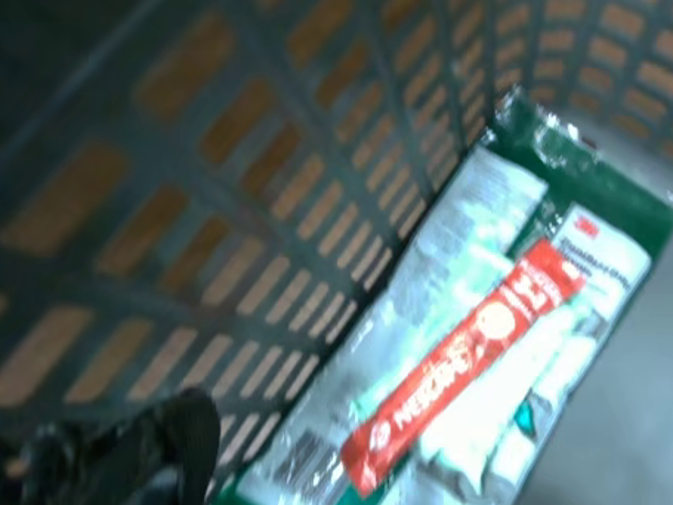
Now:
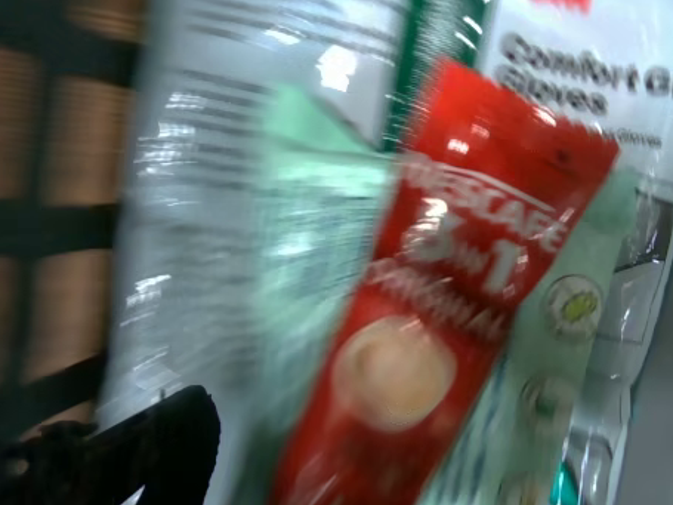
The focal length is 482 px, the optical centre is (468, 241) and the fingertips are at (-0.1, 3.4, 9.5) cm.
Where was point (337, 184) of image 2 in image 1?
[492, 262]
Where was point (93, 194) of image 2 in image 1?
[403, 235]
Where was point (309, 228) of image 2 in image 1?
[478, 272]
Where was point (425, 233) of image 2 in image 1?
[520, 283]
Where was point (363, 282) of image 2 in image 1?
[494, 291]
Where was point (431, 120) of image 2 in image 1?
[532, 252]
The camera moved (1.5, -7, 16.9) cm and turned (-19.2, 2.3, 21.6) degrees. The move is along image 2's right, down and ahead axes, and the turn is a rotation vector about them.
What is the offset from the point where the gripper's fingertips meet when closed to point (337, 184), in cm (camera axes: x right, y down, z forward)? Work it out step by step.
In image 1: (492, 262)
Lens distortion: small
Without the rotation = (492, 262) rotated by (19.2, -2.3, -21.6) degrees = (449, 93)
Shift in x = 449 - 337 = 112 px
Pixels from centre = 449 - 468 = -19 px
Depth = (focal length * move right - pixels from centre * move ahead) / shift = (482 * 1.5 - (-19) * 16.9) / 112 = (723 - (-321.1)) / 112 = 1044.1 / 112 = 9.3 cm
Right of the camera = (x - centre x) * depth / focal length = (337 - 468) * 9.3 / 482 = -2.5 cm
Down from the camera = (y - centre y) * depth / focal length = (184 - 241) * 9.3 / 482 = -1.1 cm
From the fingertips = (right, down, depth) - fingertips = (-2.5, -1.1, 9.3) - (-0.1, 3.4, 9.5) = (-2.4, -4.5, -0.2) cm
Between the fingers? no
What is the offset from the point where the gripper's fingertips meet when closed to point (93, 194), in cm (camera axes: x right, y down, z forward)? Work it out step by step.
In image 1: (403, 235)
Lens distortion: small
Without the rotation = (403, 235) rotated by (19.2, -2.3, -21.6) degrees = (350, 101)
Shift in x = 350 - 93 = 257 px
Pixels from centre = 350 - 468 = -118 px
Depth = (focal length * move right - pixels from centre * move ahead) / shift = (482 * 1.5 - (-118) * 16.9) / 257 = (723 - (-1994.2)) / 257 = 2717.2 / 257 = 10.6 cm
Right of the camera = (x - centre x) * depth / focal length = (93 - 468) * 10.6 / 482 = -8.2 cm
Down from the camera = (y - centre y) * depth / focal length = (194 - 241) * 10.6 / 482 = -1.0 cm
From the fingertips = (right, down, depth) - fingertips = (-8.2, -1.0, 10.6) - (-0.1, 3.4, 9.5) = (-8.1, -4.4, 1.1) cm
Between the fingers? no
